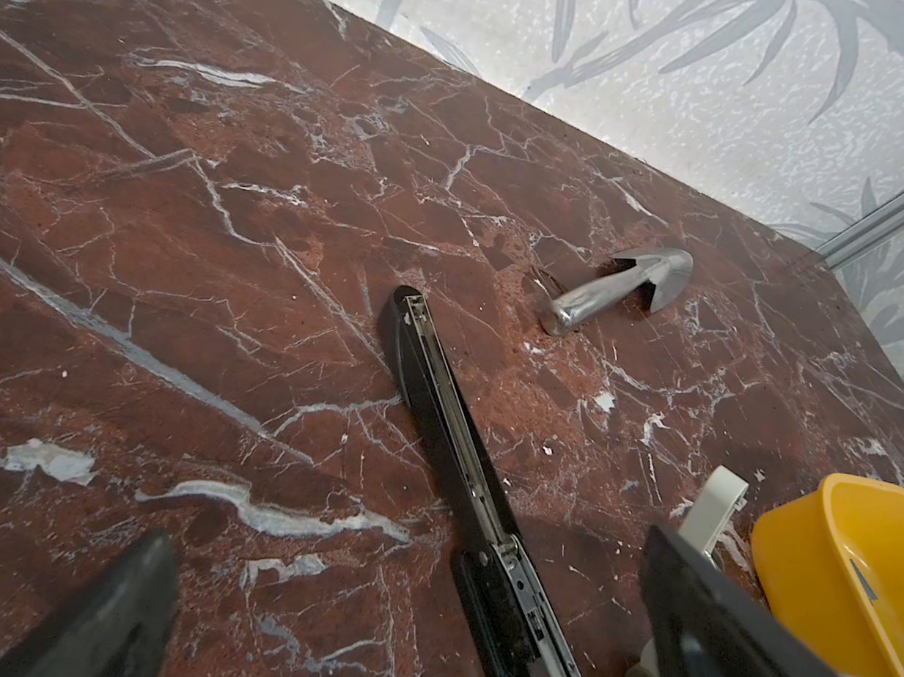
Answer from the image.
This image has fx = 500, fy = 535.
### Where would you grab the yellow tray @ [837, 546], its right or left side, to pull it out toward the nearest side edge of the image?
right

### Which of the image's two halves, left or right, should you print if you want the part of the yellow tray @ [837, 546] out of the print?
left

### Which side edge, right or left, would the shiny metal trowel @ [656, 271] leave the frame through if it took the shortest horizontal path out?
right

